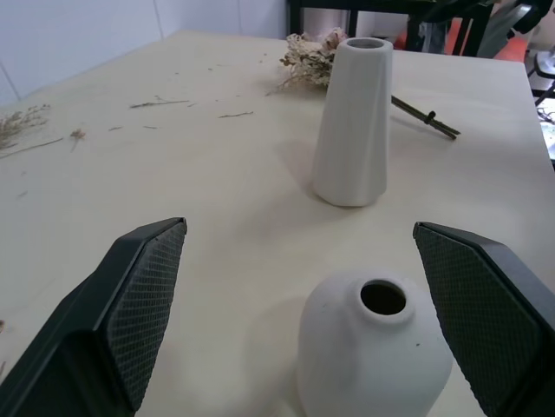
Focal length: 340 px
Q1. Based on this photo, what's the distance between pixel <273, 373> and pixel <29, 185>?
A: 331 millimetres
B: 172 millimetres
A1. A

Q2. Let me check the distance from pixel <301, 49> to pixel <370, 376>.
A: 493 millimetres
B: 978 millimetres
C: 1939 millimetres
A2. A

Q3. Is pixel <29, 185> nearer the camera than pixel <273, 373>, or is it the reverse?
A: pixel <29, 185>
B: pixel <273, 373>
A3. B

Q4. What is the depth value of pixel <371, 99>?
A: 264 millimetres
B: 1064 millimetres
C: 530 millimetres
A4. A

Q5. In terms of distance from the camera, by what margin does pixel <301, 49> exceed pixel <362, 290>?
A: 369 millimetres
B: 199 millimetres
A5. A

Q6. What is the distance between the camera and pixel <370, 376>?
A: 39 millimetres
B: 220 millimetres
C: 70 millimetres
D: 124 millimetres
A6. D

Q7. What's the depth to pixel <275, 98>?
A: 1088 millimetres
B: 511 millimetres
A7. B

